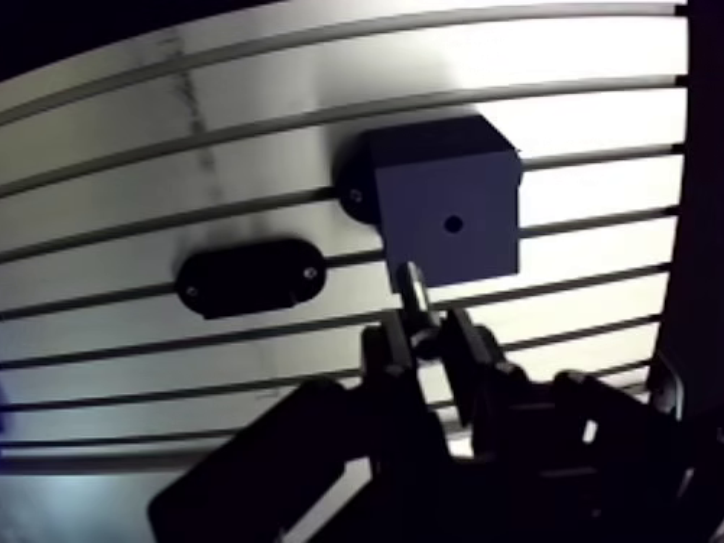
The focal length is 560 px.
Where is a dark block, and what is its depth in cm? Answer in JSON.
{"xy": [418, 202], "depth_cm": 27.9}
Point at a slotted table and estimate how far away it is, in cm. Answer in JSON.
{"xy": [151, 143], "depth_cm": 33.1}
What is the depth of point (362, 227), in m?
0.36
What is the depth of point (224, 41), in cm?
29.9
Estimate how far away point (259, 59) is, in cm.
30.6
